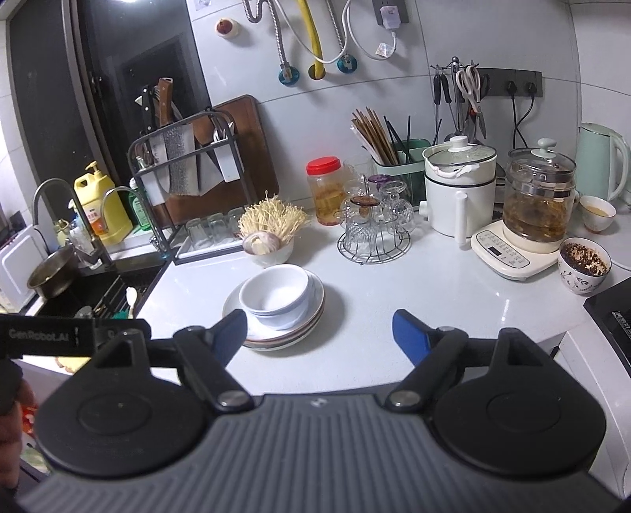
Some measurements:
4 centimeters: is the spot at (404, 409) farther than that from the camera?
yes
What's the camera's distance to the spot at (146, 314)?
62 centimeters
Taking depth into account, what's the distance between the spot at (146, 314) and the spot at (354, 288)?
51 centimeters
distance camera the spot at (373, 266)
61 centimeters
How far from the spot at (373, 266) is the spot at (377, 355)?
23 centimeters
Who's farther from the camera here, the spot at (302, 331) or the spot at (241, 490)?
the spot at (302, 331)
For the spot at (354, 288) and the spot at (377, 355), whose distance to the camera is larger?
the spot at (354, 288)
